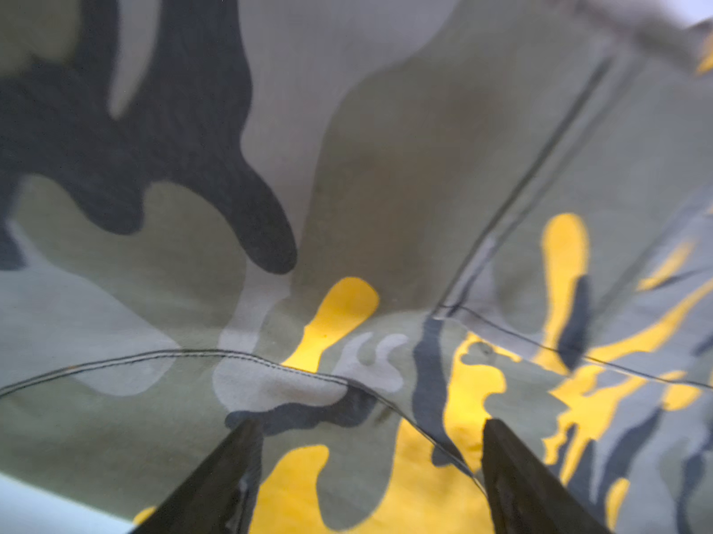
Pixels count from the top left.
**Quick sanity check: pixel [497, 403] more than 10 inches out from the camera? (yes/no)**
No

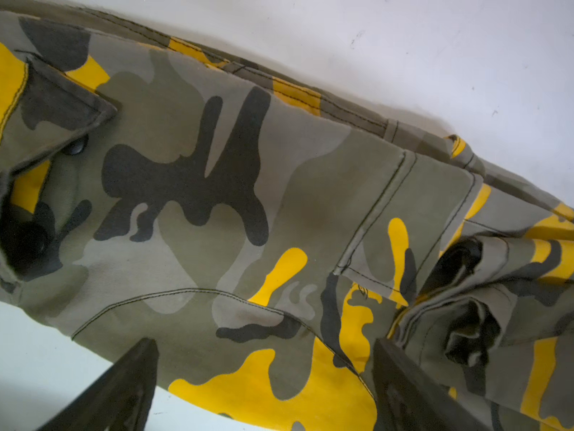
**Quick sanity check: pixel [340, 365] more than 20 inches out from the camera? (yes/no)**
No

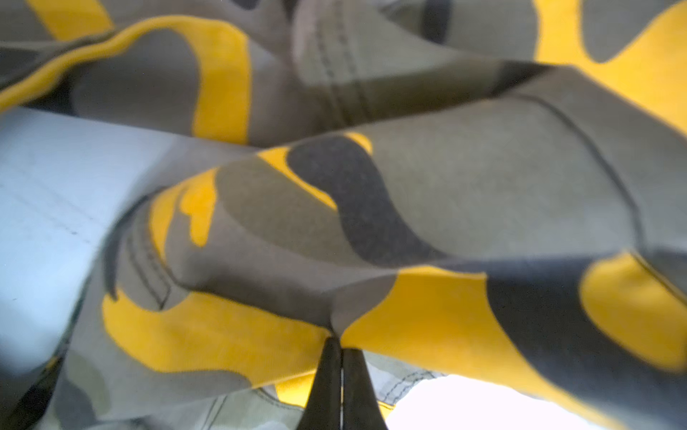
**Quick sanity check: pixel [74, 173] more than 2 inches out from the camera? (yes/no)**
Yes

